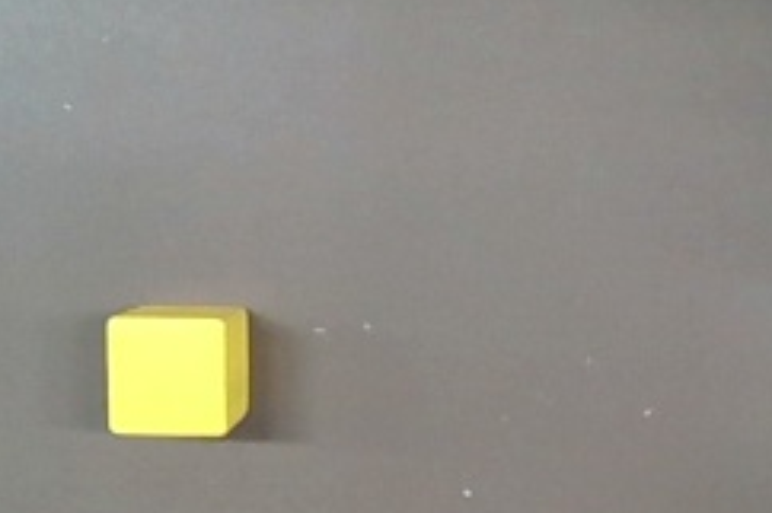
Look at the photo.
What depth would a depth sensor at the camera report for the block?
Answer:
approximately 50.9 cm
What's the minimum gripper opening that fits around the block?
Answer:
approximately 6.2 cm
